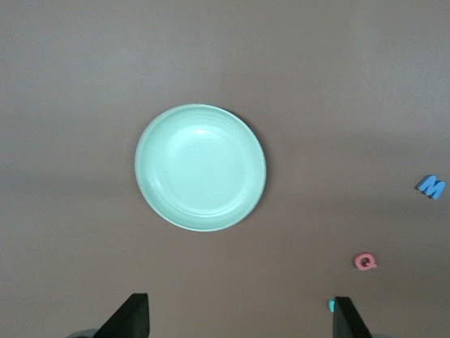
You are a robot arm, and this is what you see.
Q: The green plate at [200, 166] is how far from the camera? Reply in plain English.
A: From the viewpoint of this photo, the green plate at [200, 166] is 50.4 cm away.
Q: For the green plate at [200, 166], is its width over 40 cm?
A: nope
